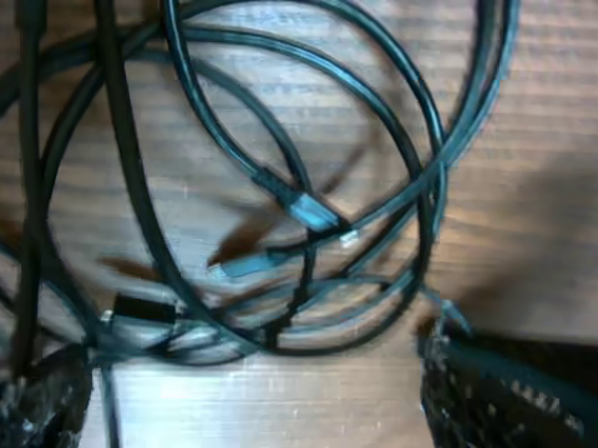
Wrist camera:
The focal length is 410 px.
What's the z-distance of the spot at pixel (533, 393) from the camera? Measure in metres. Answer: Roughly 0.161 metres.
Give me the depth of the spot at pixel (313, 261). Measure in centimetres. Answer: Its depth is about 16.2 centimetres.
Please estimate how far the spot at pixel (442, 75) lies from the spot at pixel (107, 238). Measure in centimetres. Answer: My estimate is 13.1 centimetres.
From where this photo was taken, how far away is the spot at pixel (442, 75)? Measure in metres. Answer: Roughly 0.146 metres from the viewpoint.
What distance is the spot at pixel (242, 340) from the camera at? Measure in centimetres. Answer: It's roughly 17.1 centimetres from the lens.
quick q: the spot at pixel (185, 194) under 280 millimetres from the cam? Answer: Yes
